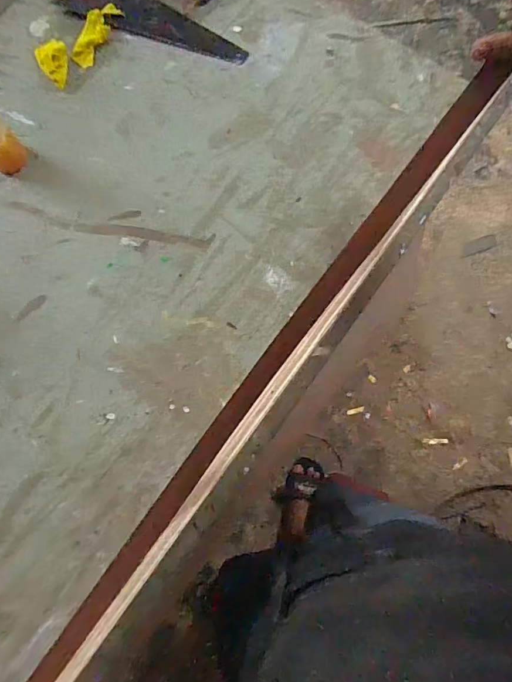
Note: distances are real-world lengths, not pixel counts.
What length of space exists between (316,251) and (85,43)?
546mm

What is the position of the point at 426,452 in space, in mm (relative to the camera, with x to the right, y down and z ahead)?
(558, 365, 1397)

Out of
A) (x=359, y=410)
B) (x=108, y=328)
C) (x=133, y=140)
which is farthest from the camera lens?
(x=359, y=410)

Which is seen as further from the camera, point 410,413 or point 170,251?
point 410,413

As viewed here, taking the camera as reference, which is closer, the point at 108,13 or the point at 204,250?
the point at 204,250

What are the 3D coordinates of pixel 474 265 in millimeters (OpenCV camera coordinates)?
(772, -266, 1486)

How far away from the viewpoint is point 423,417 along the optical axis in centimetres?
141.4

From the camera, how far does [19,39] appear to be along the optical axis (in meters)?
0.746

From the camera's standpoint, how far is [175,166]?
683 millimetres

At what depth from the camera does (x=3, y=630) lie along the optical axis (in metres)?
0.553

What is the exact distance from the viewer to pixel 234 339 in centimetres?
62.0

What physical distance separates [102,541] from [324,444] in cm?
93.8

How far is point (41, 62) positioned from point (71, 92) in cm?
6.9

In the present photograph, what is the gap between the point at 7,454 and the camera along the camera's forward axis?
590 millimetres

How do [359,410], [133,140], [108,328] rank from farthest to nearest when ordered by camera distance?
[359,410], [133,140], [108,328]

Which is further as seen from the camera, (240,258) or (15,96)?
(15,96)

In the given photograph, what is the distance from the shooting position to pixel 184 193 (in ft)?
2.210

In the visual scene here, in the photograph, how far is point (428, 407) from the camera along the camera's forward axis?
1.413 metres

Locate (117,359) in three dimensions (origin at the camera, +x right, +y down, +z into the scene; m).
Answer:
(-0.201, 0.026, 0.621)

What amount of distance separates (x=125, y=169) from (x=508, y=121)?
5.269 feet

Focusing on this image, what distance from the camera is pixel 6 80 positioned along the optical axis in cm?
72.5

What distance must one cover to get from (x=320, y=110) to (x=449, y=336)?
101.7 centimetres

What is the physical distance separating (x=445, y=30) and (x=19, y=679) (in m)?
2.302
